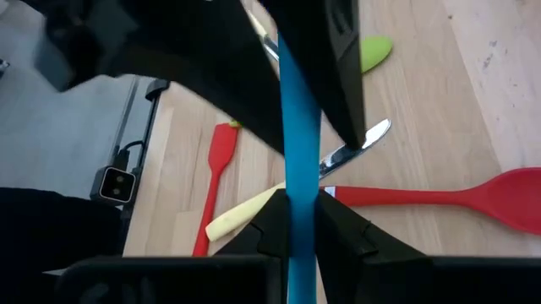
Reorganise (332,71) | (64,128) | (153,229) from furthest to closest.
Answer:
(64,128)
(153,229)
(332,71)

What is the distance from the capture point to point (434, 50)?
25.7 centimetres

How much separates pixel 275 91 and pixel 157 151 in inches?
13.75

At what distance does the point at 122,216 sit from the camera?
39.4 centimetres

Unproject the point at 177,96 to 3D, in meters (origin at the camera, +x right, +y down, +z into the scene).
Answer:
(-0.153, -0.095, 0.446)

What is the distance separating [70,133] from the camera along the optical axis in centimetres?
262.7

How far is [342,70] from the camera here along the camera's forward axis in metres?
0.083

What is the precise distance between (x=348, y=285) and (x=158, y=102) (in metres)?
0.471

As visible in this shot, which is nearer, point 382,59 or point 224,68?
point 224,68

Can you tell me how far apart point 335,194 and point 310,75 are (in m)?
0.171

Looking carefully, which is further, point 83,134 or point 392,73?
point 83,134

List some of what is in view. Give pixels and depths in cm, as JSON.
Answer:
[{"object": "red spoon", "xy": [457, 196], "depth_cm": 19.4}]

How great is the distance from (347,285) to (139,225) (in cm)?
36.8

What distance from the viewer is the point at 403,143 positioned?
23.8cm

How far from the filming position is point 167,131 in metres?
0.422

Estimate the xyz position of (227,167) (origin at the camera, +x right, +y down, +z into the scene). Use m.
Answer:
(-0.052, 0.015, 0.329)

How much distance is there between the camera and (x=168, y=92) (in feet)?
1.527

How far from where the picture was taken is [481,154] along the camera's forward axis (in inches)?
8.09
